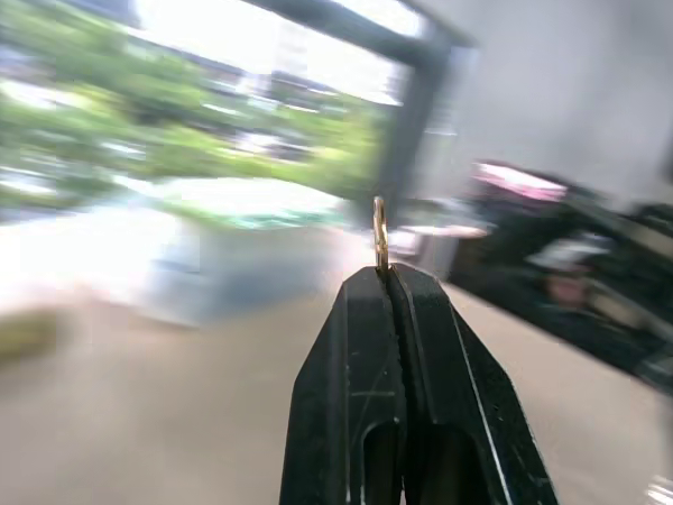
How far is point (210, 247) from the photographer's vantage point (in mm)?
460

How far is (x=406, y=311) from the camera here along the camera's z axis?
7.3cm

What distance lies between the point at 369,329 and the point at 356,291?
12 mm

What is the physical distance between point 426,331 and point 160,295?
1.350ft

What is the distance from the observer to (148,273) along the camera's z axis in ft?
1.401

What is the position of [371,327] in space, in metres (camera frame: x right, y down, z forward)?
(0.006, 0.012, 0.070)

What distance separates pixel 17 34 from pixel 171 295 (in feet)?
2.716

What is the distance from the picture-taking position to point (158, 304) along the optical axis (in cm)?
43.5

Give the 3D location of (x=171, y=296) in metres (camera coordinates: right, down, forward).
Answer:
(-0.164, 0.044, 0.440)

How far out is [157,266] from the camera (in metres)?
0.431

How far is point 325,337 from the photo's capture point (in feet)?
0.232

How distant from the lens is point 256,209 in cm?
51.0

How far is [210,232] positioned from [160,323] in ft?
0.355

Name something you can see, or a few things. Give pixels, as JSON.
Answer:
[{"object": "coin", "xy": [379, 232]}]

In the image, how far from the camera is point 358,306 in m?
0.074
